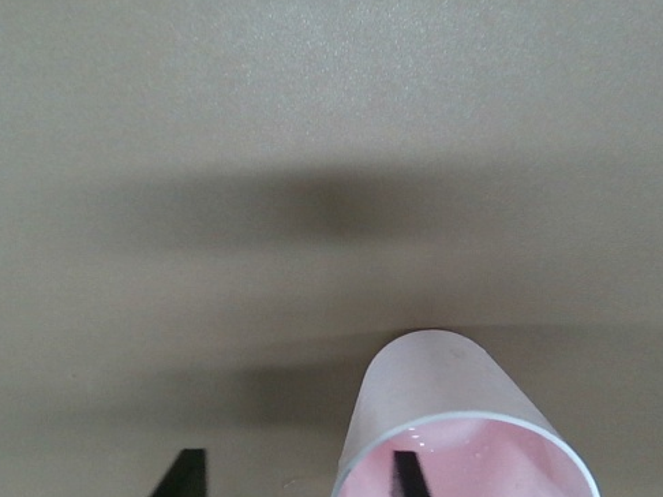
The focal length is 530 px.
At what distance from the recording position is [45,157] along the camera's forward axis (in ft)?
0.67

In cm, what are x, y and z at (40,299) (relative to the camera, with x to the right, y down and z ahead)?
(-12.2, 2.2, 22.0)

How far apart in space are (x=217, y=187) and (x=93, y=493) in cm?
16.1

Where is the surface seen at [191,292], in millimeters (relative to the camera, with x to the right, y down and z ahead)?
(-57, 18, 216)

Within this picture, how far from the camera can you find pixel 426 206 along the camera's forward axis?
204mm

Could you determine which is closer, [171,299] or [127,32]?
[127,32]

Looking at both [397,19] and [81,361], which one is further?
[81,361]

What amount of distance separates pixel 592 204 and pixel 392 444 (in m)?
0.13

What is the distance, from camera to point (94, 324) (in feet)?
0.73

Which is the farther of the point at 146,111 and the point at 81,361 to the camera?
the point at 81,361

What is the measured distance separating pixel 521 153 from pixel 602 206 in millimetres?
38

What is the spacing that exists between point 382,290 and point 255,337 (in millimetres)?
57

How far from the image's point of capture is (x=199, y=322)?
0.720 ft

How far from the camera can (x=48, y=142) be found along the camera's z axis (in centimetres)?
20.4

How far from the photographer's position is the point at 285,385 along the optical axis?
0.738 ft

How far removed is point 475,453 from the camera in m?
0.22

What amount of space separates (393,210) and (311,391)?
0.09 m

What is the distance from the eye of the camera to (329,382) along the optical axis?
22.4 centimetres

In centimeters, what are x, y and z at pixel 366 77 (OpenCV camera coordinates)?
(1.2, -6.1, 19.3)

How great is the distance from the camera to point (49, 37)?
0.639 ft
